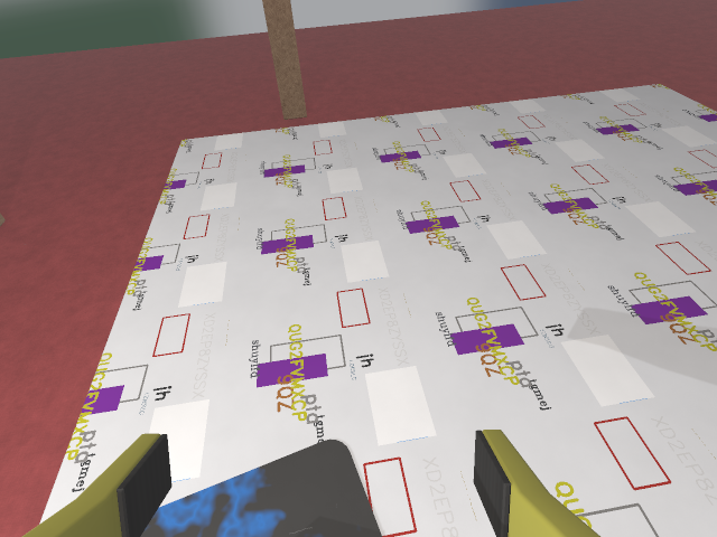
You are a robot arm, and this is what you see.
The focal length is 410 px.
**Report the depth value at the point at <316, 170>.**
~62.0 centimeters

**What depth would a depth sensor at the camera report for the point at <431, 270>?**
~44.8 centimeters

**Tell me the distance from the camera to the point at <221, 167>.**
~64.4 centimeters

